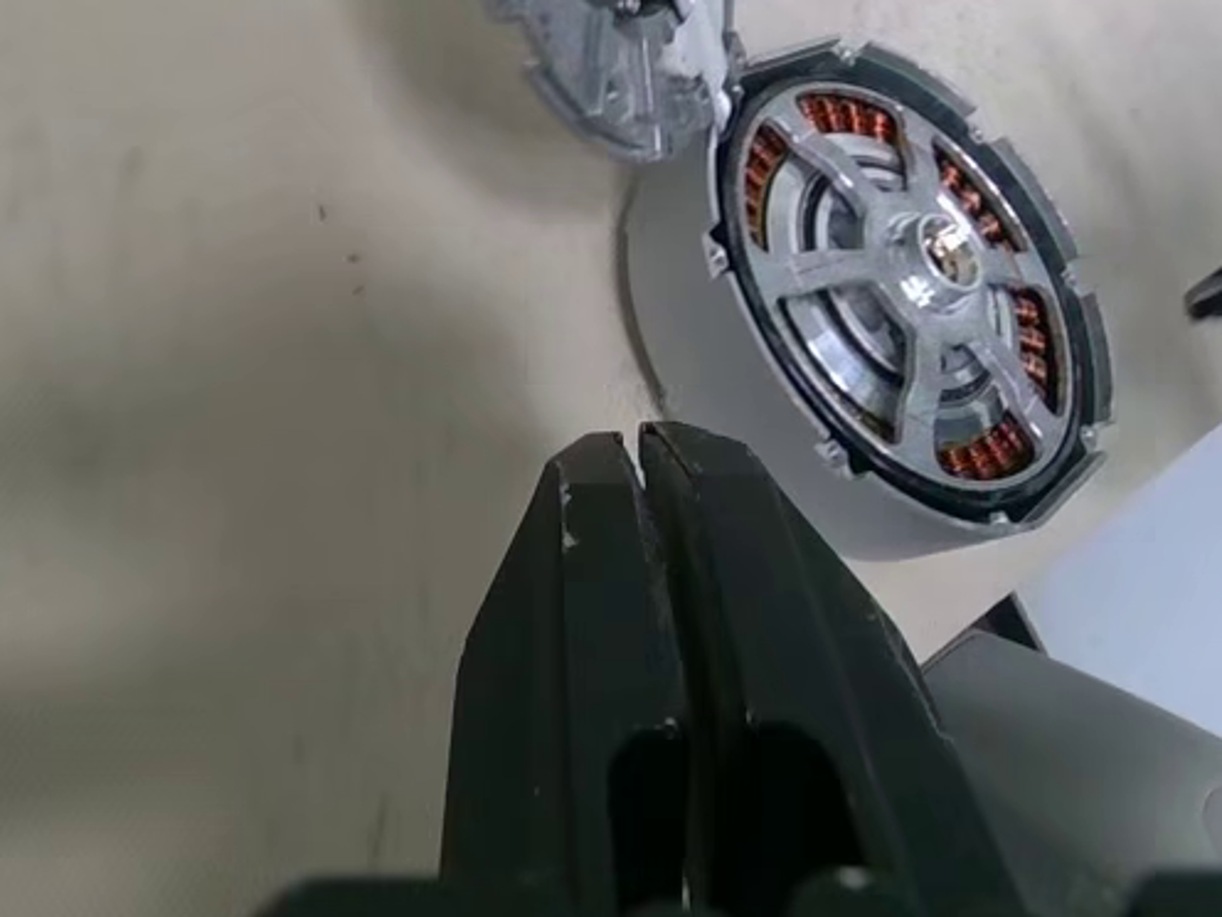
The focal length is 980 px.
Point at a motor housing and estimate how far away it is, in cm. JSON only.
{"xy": [735, 398], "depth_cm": 14.9}
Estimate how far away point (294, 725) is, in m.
0.120
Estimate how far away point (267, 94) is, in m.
0.144
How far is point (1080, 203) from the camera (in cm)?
25.9
